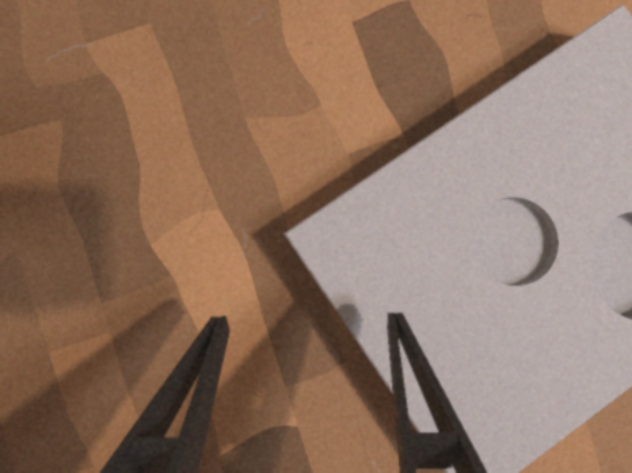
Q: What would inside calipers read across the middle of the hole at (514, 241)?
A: Approx. 22 mm
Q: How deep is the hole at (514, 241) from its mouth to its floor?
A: Approx. 4 mm
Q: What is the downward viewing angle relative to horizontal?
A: Approx. 86°
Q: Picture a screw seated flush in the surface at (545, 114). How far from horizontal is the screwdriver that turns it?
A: Approx. 90°
